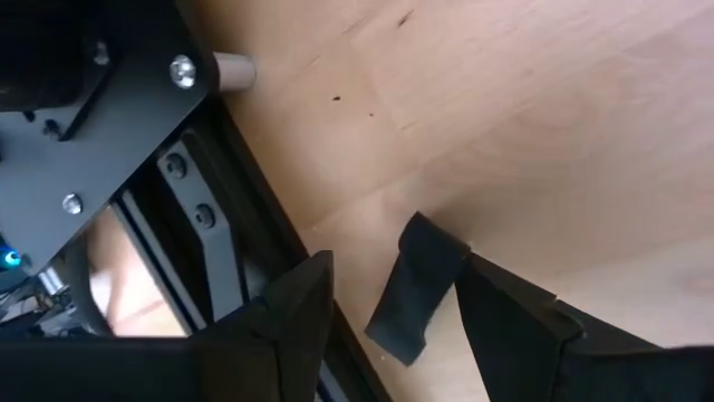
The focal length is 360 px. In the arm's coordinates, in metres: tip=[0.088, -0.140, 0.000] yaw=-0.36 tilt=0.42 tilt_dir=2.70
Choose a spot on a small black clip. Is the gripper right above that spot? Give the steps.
Small black clip: at (418, 284)
Spot straight below the gripper: (396, 263)
Gap right in the image ≈ 0.007 m
Gap up in the image ≈ -0.006 m
Image right, in the arm's axes = (cos(yaw), sin(yaw)) = (cos(-0.36), sin(-0.36)) = (0.936, -0.352)
Image up, in the arm's axes = (-sin(yaw), cos(yaw)) = (0.352, 0.936)
Move = gap right × image right + gap up × image up = 0.007 × (0.936, -0.352) + (-0.006) × (0.352, 0.936) = (0.004, -0.008) m
Goal = tip + move = (0.088, -0.140) + (0.004, -0.008) = (0.092, -0.148) m
Length of the move = √(0.004² + (-0.008)²) = 0.009 m
Lined up (within 0.02 m)? 0.009 < 0.02, so yes
